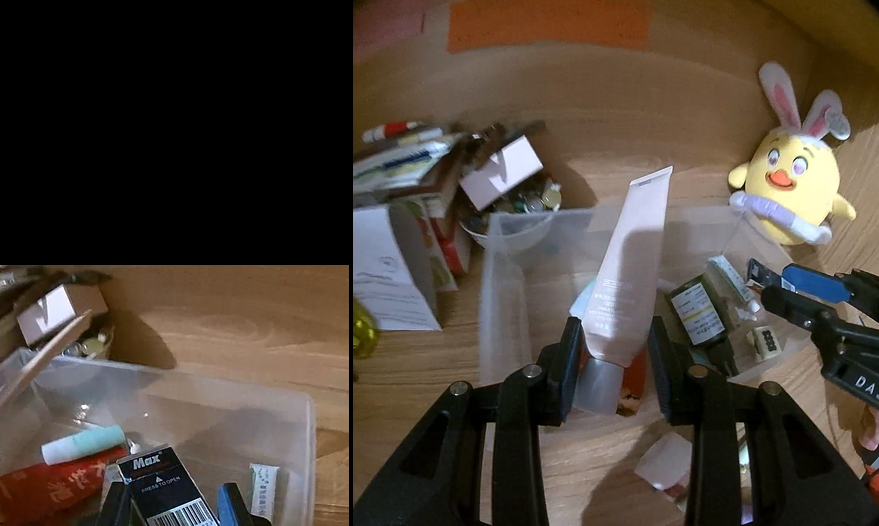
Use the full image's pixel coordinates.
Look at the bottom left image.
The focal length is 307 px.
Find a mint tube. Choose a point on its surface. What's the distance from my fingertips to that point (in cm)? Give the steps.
Where the fingertips would meet: at (174, 502), depth ≈ 12.9 cm
Mint tube: at (83, 443), depth ≈ 24.7 cm
Forward = object depth − fingertip depth = 24.7 − 12.9 = 11.8 cm
Right of the fingertips ≈ -7.4 cm
Down from the fingertips ≈ -1.5 cm
Total distance = √(forward² + right² + down²) = √(11.8² + (-7.4)² + (-1.5)²) = 14.0 cm
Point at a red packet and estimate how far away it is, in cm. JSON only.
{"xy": [44, 490], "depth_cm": 21.2}
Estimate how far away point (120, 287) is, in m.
0.312
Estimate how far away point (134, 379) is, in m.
0.234
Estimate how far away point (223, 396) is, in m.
0.216
